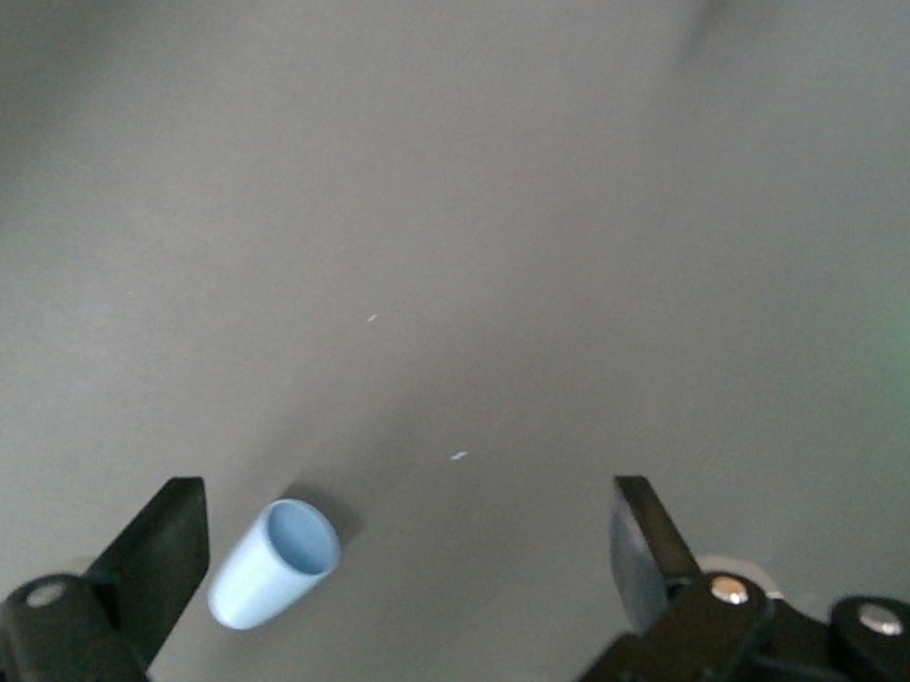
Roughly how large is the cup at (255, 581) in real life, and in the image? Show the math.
Actual size ≈ 12.8 cm
Opposite edges: (218, 620), (323, 514)
Size in pixels = √((323 − 218)² + (620 − 514)²) = 149 px
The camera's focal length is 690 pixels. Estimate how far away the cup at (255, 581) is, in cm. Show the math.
Distance from the camera = focal length × actual size ÷ size in pixels = 690 × 12.8 ÷ 149 = 59.3 cm
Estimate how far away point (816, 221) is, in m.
0.59
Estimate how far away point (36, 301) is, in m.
0.59
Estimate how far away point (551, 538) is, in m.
0.66
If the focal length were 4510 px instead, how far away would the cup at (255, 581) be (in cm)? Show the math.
Distance from the camera = focal length × actual size ÷ size in pixels = 4510 × 12.8 ÷ 149 = 387.4 cm
